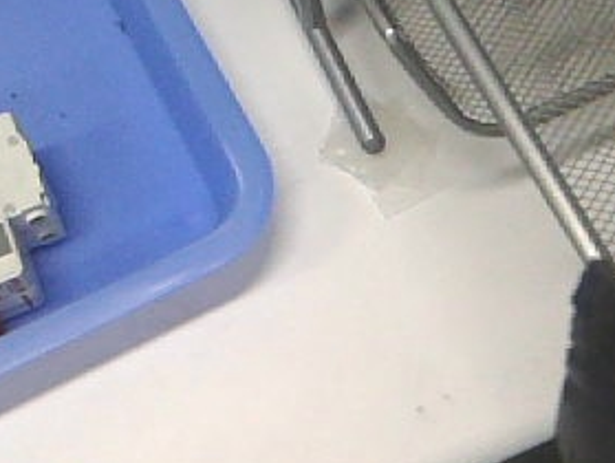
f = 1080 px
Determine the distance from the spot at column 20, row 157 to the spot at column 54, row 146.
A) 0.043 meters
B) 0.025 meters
A) 0.043 meters
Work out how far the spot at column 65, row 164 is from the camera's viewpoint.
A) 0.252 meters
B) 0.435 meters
B) 0.435 meters
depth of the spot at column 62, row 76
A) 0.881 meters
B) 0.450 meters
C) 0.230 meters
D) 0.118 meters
B) 0.450 meters
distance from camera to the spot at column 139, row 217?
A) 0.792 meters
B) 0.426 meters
B) 0.426 meters
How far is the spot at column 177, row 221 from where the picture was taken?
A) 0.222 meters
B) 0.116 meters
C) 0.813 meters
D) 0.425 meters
D) 0.425 meters
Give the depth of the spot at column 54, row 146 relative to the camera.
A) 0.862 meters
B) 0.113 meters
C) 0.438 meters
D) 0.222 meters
C) 0.438 meters
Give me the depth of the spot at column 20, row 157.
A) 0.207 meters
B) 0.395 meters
B) 0.395 meters
